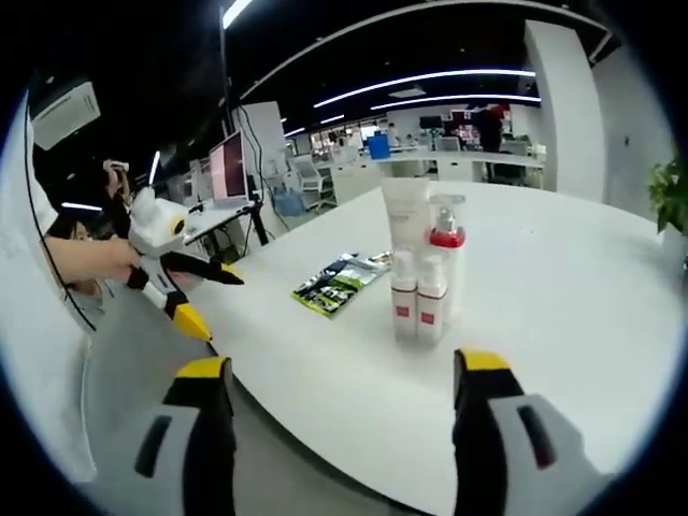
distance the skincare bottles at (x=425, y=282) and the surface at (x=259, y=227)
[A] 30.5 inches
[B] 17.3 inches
A
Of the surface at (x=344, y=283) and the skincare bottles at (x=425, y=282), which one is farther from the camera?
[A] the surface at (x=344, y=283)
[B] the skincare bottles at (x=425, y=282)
A
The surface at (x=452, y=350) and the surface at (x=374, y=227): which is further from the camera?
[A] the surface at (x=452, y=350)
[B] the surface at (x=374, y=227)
B
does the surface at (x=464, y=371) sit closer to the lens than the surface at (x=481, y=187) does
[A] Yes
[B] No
A
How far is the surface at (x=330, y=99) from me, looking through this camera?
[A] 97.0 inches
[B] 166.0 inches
B
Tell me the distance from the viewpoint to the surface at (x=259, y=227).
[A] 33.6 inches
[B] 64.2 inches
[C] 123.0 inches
A
